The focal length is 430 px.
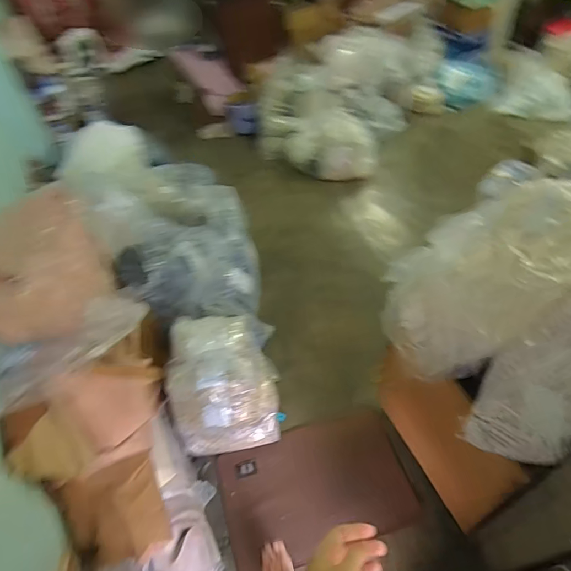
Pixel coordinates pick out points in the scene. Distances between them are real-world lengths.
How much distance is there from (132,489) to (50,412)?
1.023ft

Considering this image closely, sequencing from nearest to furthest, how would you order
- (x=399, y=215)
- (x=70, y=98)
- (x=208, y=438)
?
(x=208, y=438) → (x=399, y=215) → (x=70, y=98)

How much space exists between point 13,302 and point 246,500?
2.858ft

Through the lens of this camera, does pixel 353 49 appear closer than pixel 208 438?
No

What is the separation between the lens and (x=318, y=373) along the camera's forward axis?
60.77 inches

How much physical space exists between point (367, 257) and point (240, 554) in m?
1.17

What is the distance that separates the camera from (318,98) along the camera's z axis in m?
2.30

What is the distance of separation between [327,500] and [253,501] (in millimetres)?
237

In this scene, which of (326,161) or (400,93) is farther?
(400,93)

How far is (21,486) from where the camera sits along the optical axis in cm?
94.9

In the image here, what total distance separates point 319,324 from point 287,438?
442mm

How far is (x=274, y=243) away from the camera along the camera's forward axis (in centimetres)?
188.7

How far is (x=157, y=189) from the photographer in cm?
189.0

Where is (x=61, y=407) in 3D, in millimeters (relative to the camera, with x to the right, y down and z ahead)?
(-570, 309, 1083)

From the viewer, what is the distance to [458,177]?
2.18 meters

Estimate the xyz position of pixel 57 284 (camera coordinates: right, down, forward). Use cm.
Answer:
(-63.5, -0.4, 118.6)

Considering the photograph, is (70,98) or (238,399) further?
(70,98)

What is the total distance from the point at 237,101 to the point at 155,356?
1.82 metres

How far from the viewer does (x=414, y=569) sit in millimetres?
1205

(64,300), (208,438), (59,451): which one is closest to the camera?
(59,451)

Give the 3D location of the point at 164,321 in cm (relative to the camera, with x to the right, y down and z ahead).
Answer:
(-42.2, 12.4, 148.6)

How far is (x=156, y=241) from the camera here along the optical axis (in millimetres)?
1436

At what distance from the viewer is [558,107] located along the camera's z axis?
2324 mm
